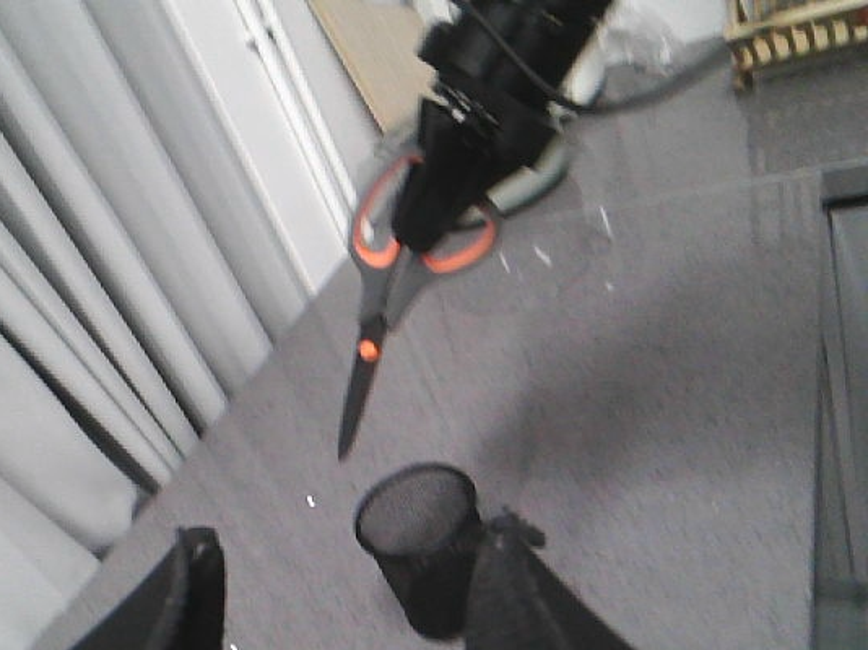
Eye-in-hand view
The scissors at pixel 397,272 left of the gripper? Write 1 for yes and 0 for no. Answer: 0
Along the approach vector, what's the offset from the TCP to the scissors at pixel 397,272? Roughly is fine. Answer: 0.34 m
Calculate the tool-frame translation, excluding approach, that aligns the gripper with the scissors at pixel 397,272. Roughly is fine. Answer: right by 0.03 m and down by 0.04 m
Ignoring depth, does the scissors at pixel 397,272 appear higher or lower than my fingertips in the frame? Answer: higher
